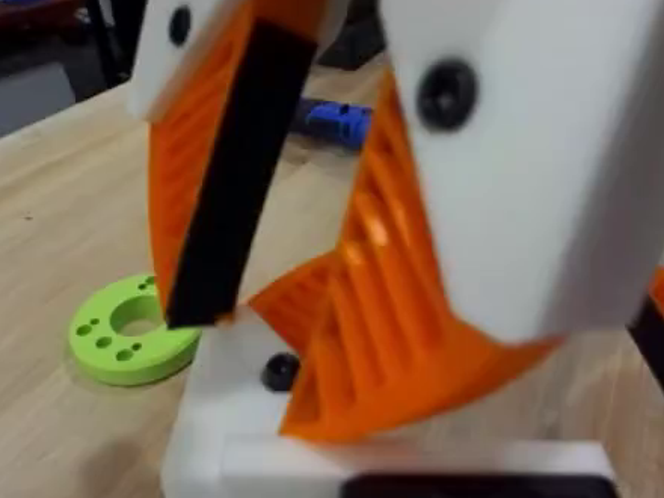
please estimate depth for the spot at (284, 376) -> 5.7 inches
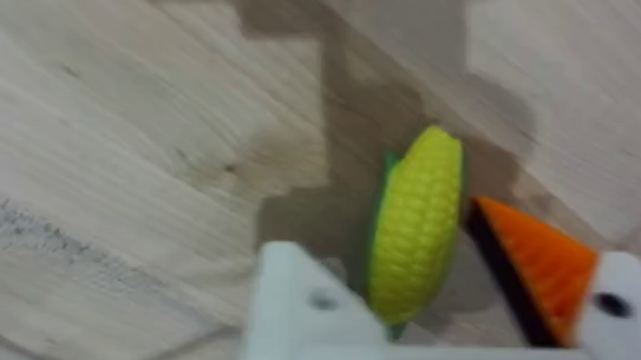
please estimate depth for the spot at (246, 308) -> 8.1 inches
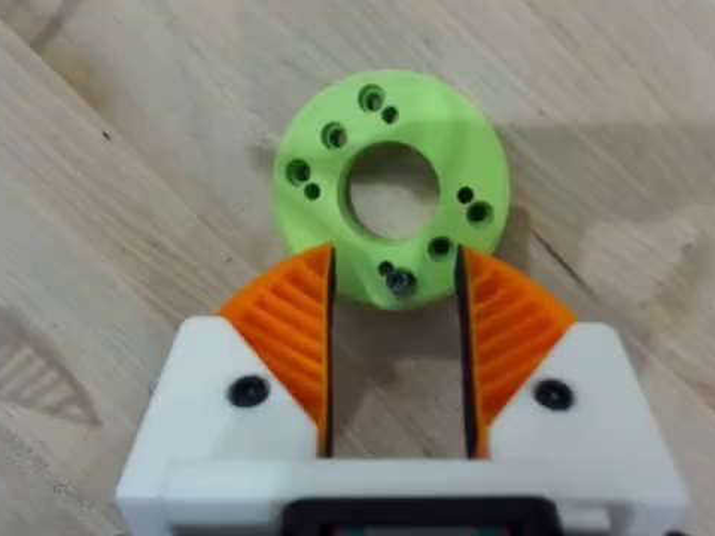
please estimate depth for the small dark screw @ (398, 279) -> 8.2 inches
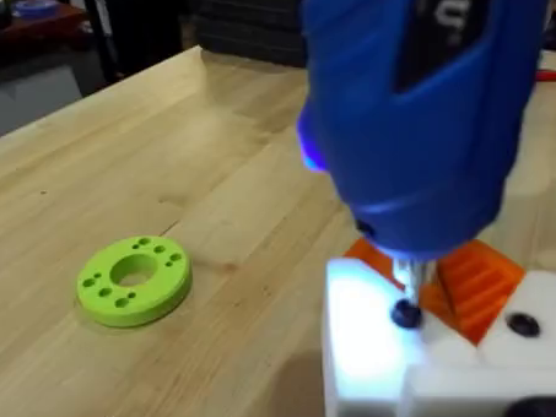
please estimate depth for the spot at (514, 75) -> 3.8 inches
